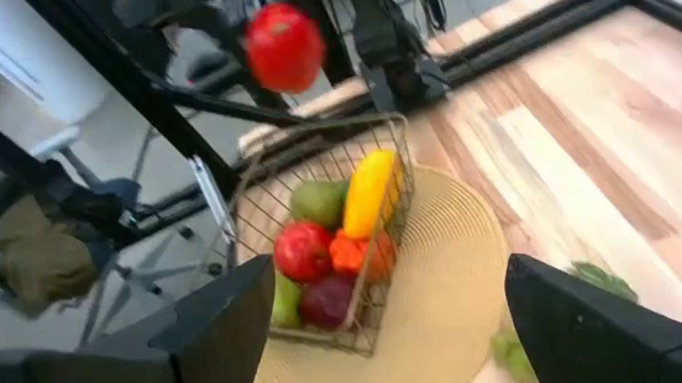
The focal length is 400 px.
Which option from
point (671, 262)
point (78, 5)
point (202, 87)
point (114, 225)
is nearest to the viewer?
point (671, 262)

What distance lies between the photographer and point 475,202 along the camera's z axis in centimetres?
51.4

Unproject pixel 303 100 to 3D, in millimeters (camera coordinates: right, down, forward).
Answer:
(-80, -193, 868)

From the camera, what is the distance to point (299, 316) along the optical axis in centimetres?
47.4

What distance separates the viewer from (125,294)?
2.01 meters

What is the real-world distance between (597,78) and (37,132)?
4.43 m

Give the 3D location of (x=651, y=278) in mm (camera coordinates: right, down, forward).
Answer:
(300, 84, 372)

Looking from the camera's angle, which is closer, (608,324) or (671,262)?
(608,324)

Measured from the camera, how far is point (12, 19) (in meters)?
3.28

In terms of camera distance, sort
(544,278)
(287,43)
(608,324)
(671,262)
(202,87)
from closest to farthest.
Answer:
(608,324), (544,278), (287,43), (671,262), (202,87)

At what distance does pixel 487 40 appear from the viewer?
69.6 centimetres

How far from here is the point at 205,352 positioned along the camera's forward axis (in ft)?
0.22

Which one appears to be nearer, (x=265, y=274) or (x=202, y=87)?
(x=265, y=274)

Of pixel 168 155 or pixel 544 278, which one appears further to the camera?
pixel 168 155

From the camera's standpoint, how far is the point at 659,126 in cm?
47.0

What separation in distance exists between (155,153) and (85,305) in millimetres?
1255

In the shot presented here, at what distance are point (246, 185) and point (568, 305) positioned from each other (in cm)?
71.4

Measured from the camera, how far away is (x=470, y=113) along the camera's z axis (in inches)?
24.71

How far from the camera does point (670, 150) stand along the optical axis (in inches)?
17.52

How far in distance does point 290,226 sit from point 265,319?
0.43 metres

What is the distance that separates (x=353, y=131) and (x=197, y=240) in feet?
4.93

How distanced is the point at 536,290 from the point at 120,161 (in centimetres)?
362.1

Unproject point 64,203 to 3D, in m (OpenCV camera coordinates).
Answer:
(-0.471, 0.020, 0.694)
